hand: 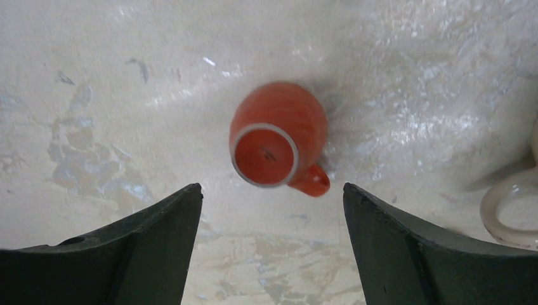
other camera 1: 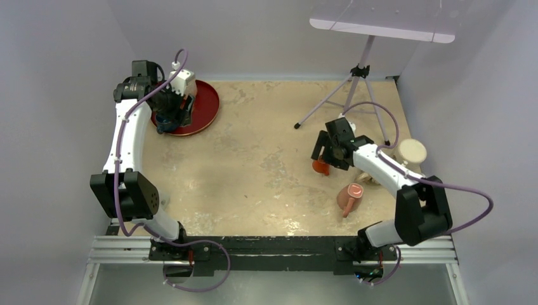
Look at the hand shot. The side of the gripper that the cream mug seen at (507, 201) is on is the right.
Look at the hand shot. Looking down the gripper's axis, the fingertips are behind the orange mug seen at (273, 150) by 2 cm.
